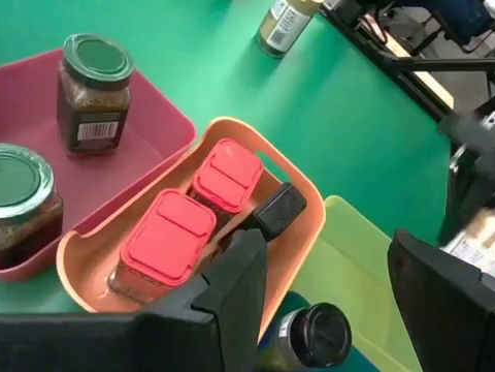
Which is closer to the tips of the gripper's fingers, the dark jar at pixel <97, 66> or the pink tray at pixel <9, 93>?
dark jar
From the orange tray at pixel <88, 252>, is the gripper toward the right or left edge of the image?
right
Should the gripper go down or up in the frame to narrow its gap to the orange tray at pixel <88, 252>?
down
